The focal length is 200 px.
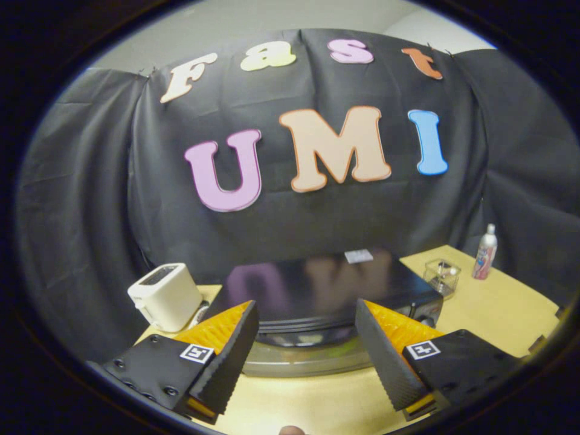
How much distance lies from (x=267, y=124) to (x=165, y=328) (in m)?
0.77

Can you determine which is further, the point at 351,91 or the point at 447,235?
the point at 447,235

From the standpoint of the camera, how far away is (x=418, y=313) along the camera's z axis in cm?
17.6

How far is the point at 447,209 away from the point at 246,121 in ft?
2.92

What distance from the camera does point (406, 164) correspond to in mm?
630

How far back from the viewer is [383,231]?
0.69 m

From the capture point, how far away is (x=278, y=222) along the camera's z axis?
687mm

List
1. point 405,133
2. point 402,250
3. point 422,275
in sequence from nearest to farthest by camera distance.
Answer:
point 422,275 → point 405,133 → point 402,250

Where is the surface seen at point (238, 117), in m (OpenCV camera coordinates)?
(-0.188, -0.405, 0.602)

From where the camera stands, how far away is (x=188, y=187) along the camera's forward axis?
0.66m

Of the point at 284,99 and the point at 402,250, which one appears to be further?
the point at 402,250

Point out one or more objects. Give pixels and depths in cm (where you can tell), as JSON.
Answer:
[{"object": "small clear box", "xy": [441, 277]}, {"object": "white slot toaster", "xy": [165, 296], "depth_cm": 38.5}, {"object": "black toaster oven", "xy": [317, 290], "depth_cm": 26.7}, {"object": "white spray bottle", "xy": [485, 252]}, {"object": "table", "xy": [492, 308]}]

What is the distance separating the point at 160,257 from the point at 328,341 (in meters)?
0.84

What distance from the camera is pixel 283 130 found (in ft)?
2.00

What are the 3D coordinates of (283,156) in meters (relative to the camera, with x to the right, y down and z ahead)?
(-0.026, -0.232, 0.632)

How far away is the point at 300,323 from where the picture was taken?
195 mm

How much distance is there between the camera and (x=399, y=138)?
607mm

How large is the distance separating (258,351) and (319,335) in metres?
0.09
